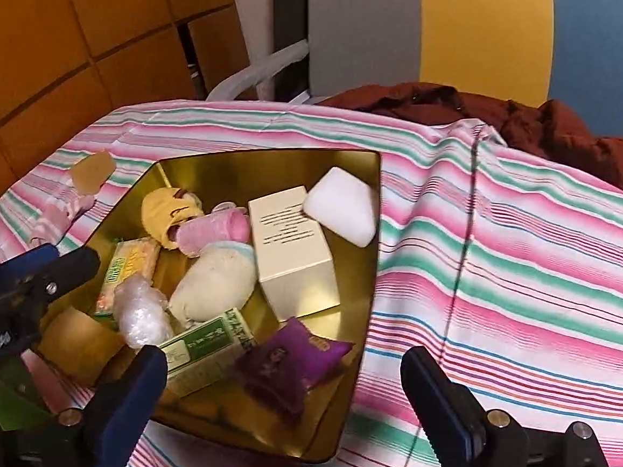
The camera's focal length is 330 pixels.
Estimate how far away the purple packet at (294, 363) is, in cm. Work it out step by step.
True size ≈ 4.3 cm
Opposite edges: (265, 341), (318, 382)
Size in pixels = √((318 − 265)² + (382 − 341)²) = 67 px
Distance from the camera = focal length × true size ÷ size in pixels = 330 × 4.3 ÷ 67 = 21.2 cm
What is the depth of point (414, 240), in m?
0.273
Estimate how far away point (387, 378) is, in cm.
20.4
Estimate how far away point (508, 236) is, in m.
0.271
